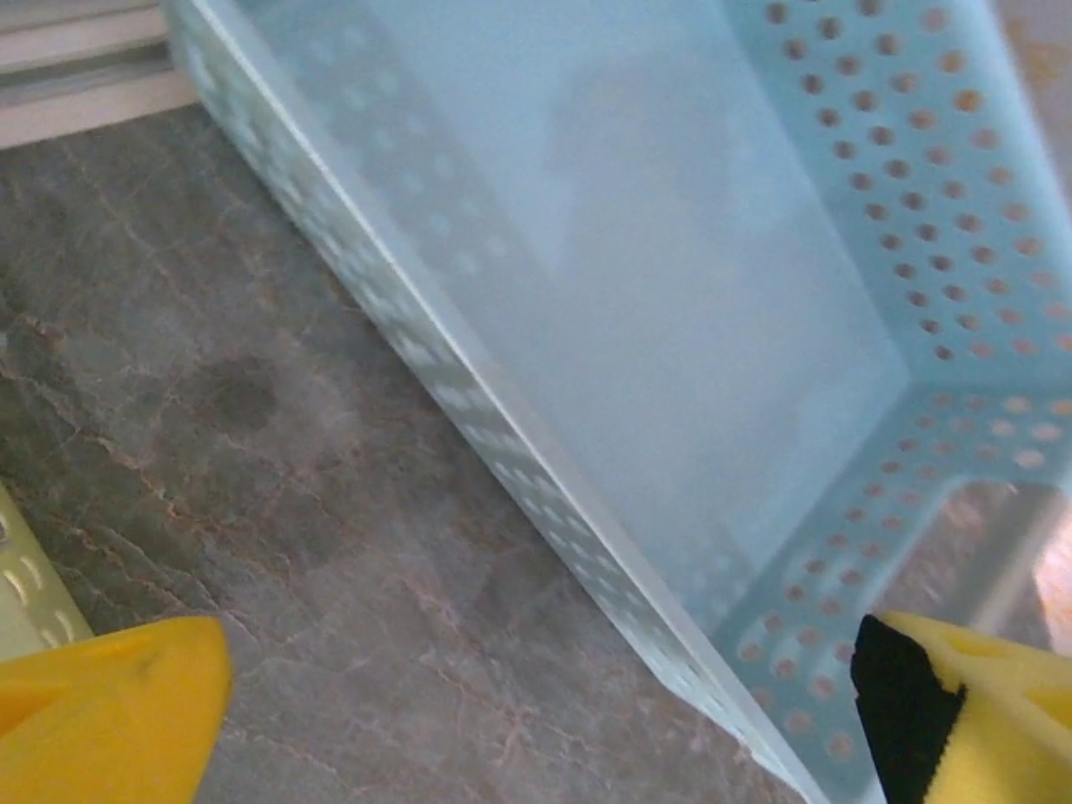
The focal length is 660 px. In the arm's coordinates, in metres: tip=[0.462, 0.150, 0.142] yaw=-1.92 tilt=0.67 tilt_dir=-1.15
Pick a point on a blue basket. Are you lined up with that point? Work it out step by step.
Blue basket: at (716, 263)
Where the gripper would land if lowered vertically: (341, 518)
Offset right in the image ≈ 0.149 m
Offset up in the image ≈ 0.090 m
Image right, in the arm's axes = (cos(yaw), sin(yaw)) = (cos(-1.92), sin(-1.92)) = (-0.342, -0.940)
Image up, in the arm's axes = (-sin(yaw), cos(yaw)) = (0.940, -0.342)
Move = offset right × image right + offset up × image up = 0.149 × (-0.342, -0.940) + 0.090 × (0.940, -0.342) = (0.034, -0.171) m
New position = tip + move = (0.462, 0.150) + (0.034, -0.171) = (0.496, -0.021) m
Length of the move = √(0.034² + (-0.171)²) = 0.174 m
Lined up (within 0.02 m)? 0.174 ≥ 0.02, so no
